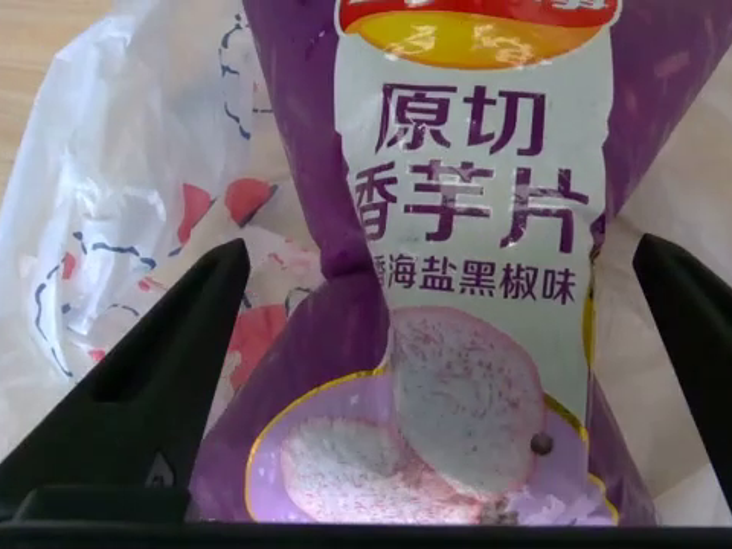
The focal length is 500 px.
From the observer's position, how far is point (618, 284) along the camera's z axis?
18.2cm

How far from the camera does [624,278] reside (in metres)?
0.181

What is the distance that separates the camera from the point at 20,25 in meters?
0.382

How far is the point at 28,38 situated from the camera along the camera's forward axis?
37.4 cm

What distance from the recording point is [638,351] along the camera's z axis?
0.579 feet
